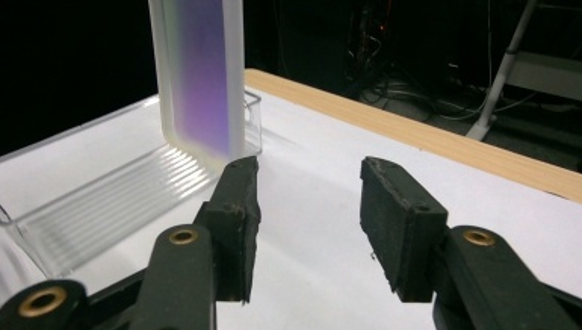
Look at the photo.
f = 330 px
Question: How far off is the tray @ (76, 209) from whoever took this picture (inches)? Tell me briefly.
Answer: Seen from the camera, the tray @ (76, 209) lies at a depth of 13.1 in.

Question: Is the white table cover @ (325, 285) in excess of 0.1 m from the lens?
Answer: Yes

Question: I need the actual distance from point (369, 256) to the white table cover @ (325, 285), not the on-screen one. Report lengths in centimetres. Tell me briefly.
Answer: The distance from point (369, 256) to the white table cover @ (325, 285) is 4.8 cm.

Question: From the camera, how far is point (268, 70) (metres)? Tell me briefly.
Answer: The range from the camera to point (268, 70) is 1.553 m.

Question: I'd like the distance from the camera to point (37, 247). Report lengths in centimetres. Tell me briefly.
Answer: From where the picture was taken, point (37, 247) is about 29.5 cm away.

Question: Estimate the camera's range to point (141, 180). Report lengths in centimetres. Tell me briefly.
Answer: In this image, the depth of point (141, 180) is roughly 36.6 cm.

